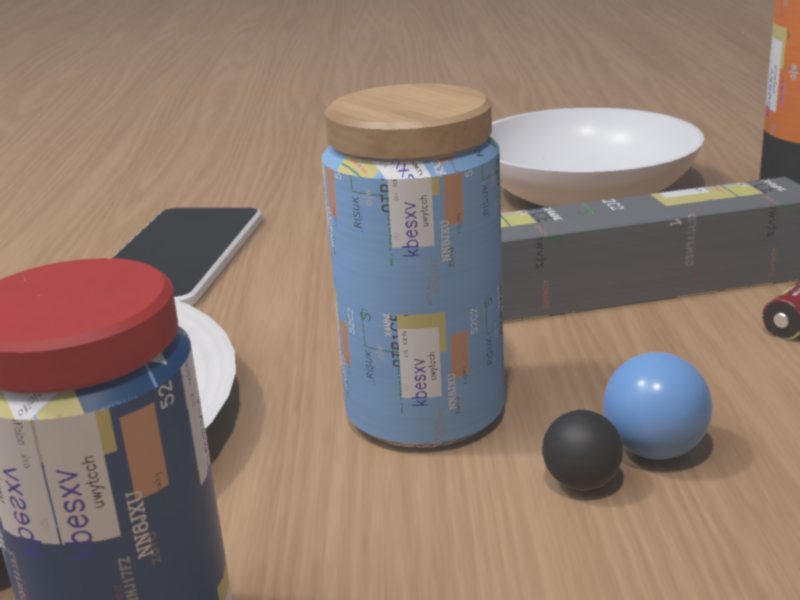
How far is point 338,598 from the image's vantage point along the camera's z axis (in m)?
0.353

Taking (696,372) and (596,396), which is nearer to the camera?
(696,372)

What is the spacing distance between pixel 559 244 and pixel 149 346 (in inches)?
11.71

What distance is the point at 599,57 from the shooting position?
1.118 meters

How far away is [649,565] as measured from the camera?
1.178ft

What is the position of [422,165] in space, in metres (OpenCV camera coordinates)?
(0.008, -0.050, 0.381)

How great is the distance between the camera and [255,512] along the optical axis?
40.1cm

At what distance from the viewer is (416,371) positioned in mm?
413

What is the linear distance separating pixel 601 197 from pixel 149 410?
0.431m

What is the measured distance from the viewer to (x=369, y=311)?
1.341 feet

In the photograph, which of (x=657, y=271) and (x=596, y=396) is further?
(x=657, y=271)

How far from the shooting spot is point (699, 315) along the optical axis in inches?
21.02

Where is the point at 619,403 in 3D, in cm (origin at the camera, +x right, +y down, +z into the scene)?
(8.6, 4.0, 40.2)

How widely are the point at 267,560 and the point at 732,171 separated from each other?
1.651ft

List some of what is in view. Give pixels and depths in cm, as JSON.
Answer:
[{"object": "ball", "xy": [658, 405], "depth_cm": 39.3}]

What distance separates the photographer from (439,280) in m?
0.398

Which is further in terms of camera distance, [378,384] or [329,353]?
[329,353]

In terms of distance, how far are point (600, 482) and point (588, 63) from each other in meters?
0.784
